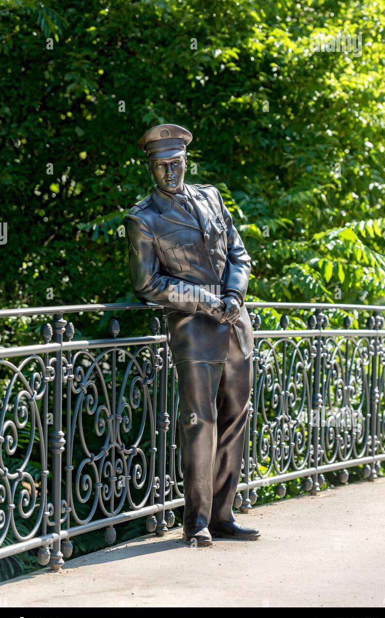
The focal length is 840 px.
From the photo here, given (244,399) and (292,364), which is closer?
(244,399)

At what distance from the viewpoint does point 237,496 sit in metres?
5.82

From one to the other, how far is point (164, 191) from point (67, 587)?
2.18 meters

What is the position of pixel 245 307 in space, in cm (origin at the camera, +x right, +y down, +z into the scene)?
(32, -1, 507)

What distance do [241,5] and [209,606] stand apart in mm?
7648

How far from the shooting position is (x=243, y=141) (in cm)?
1028

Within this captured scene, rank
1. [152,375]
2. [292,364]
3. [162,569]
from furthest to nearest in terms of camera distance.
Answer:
[292,364], [152,375], [162,569]

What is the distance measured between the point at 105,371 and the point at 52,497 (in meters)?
4.61

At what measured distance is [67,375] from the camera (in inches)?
181

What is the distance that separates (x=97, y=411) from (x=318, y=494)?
2.45 m

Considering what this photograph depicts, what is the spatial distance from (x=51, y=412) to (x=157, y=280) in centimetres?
658

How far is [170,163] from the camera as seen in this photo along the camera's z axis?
470 centimetres

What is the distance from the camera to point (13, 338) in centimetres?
979

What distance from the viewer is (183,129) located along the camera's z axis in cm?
471

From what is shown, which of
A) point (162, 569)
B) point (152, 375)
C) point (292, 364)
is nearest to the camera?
point (162, 569)

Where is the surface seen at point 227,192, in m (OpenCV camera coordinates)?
(0.38, -1.26, 9.21)

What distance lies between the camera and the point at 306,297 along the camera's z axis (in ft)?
32.0

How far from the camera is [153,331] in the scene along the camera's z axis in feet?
17.0

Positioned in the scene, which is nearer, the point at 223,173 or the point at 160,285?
the point at 160,285

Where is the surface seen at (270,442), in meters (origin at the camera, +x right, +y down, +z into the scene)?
(0.59, 1.01, 6.41)

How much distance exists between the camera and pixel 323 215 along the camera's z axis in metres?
10.5

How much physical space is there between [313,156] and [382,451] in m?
4.02

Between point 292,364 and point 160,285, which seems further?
point 292,364
